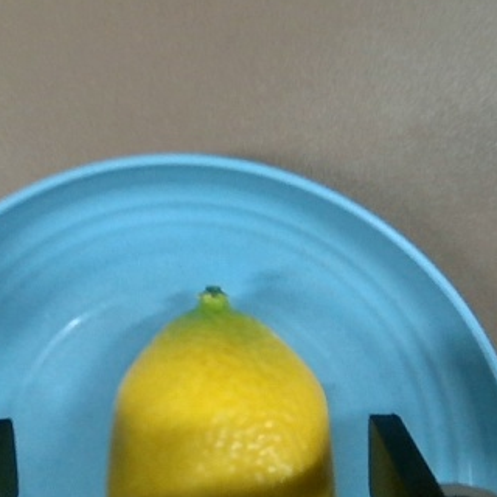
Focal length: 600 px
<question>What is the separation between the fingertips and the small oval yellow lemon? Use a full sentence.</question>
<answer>From the fingertips, the distance to the small oval yellow lemon comes to 1.3 in.</answer>
